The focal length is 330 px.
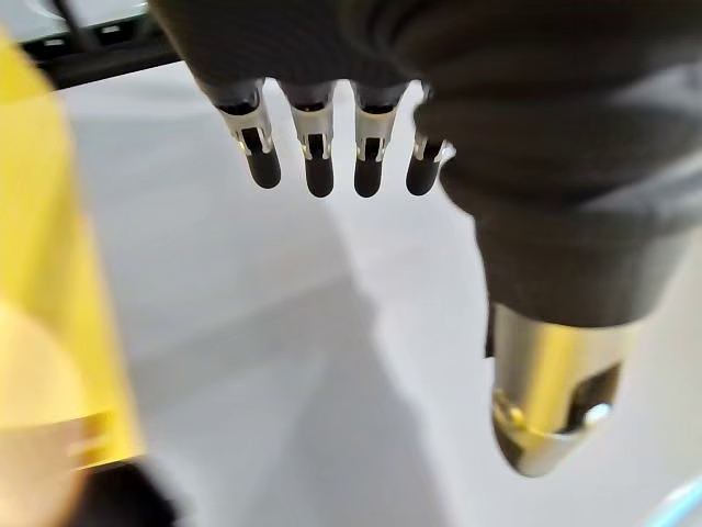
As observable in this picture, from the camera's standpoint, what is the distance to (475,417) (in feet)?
1.899

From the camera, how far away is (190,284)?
0.537 meters

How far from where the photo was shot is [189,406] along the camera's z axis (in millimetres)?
476

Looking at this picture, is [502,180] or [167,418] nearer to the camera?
[502,180]

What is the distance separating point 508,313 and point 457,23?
0.234 feet

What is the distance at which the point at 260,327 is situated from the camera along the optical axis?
0.541 meters

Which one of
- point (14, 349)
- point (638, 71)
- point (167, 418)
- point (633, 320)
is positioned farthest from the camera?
point (167, 418)

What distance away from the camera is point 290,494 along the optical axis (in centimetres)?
47.0

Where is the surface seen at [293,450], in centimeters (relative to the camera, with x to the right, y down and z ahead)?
(-10.2, 26.8, 49.1)

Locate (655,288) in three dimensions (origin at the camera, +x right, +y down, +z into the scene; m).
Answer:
(0.079, 0.005, 0.089)

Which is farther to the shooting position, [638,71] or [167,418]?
[167,418]

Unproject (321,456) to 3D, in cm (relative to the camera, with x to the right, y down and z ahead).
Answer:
(-6.0, 28.0, 49.8)

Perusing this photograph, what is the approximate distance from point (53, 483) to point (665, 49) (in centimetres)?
22.0

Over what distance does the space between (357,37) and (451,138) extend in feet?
0.119

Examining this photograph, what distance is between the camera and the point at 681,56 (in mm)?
61

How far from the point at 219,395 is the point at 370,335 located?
256mm

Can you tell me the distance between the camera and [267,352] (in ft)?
1.738

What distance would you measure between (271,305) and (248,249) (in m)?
0.111

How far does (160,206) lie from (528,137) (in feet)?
2.080

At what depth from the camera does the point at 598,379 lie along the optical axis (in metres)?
0.090

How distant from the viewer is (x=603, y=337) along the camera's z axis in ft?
0.277

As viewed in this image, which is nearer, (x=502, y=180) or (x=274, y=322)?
(x=502, y=180)

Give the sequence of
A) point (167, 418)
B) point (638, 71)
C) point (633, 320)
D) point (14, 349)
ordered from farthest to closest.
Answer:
point (167, 418) → point (14, 349) → point (633, 320) → point (638, 71)
